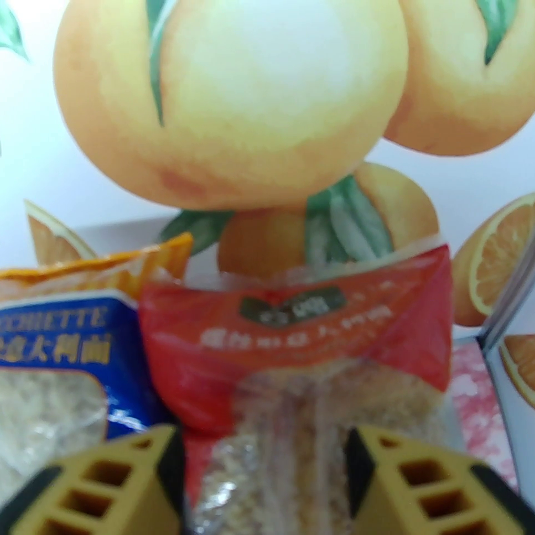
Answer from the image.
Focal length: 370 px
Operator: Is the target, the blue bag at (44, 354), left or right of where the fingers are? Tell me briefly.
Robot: Should be left.
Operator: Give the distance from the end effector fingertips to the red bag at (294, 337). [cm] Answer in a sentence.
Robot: That's about 6.3cm.
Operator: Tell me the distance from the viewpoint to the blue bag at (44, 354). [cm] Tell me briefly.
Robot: Roughly 16.2cm from the viewpoint.
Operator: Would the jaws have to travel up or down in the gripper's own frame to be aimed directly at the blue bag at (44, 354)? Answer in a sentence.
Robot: It's down in the gripper's frame.
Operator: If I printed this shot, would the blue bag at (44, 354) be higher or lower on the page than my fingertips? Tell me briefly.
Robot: In the shot, the blue bag at (44, 354) appears higher than the fingertips.
